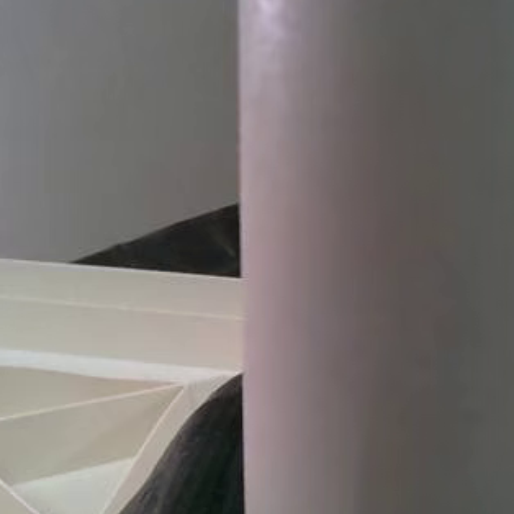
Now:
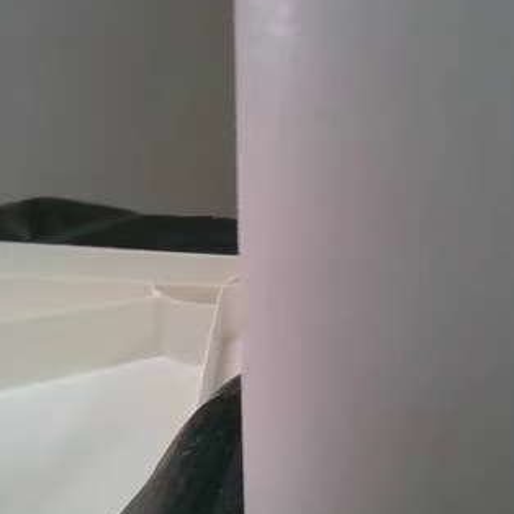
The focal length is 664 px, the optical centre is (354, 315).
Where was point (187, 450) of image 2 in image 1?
on the gripper
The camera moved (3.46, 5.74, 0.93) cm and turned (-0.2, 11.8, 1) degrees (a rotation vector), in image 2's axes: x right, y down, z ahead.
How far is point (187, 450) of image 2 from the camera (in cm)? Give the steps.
Match in image 1: it moves with the camera, so can't triangulate
Depth by eye: about 6.9 cm
